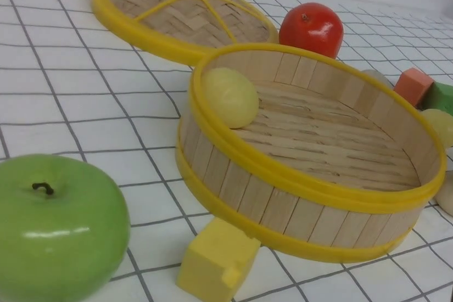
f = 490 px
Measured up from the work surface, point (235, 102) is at five centimetres.
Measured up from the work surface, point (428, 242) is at zero centimetres.
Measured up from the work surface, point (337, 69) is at six centimetres.
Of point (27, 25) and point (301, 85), point (301, 85) is higher.
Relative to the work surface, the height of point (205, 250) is three centimetres.
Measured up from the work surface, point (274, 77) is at three centimetres.
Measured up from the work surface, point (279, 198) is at four centimetres.
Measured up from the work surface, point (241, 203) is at two centimetres.
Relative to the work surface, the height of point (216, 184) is two centimetres.
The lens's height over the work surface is twenty-four centimetres.
